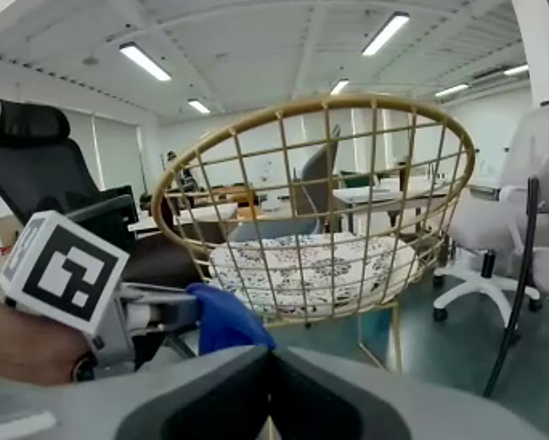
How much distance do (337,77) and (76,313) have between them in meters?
5.84

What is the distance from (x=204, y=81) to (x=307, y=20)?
93.63 inches

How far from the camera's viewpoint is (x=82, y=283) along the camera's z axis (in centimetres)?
13.4

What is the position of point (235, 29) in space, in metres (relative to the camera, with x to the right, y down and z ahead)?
(-0.512, -2.533, 2.756)

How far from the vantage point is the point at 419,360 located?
2.303 feet

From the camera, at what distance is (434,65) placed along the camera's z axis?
3.93 metres

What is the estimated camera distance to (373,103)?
187 mm

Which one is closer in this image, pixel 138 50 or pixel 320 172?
pixel 320 172

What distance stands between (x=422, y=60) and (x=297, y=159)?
3.77m

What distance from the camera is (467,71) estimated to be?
3.86m

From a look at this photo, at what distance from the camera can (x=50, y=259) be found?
0.12m

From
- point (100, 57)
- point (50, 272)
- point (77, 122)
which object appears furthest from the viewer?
point (77, 122)

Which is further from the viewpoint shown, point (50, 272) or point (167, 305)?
point (167, 305)

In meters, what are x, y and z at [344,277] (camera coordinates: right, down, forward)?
(0.137, 0.111, 0.458)

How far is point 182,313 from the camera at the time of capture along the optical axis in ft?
0.69

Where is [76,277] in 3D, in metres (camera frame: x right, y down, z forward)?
(-0.131, 0.037, 0.131)

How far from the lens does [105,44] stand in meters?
2.23

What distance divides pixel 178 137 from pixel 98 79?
226.3cm

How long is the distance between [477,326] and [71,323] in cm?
121.8

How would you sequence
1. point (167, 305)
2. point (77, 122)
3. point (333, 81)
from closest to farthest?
point (167, 305)
point (77, 122)
point (333, 81)

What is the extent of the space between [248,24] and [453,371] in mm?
3771

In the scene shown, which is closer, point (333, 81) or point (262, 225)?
point (262, 225)

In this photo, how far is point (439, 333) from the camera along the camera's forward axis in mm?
803
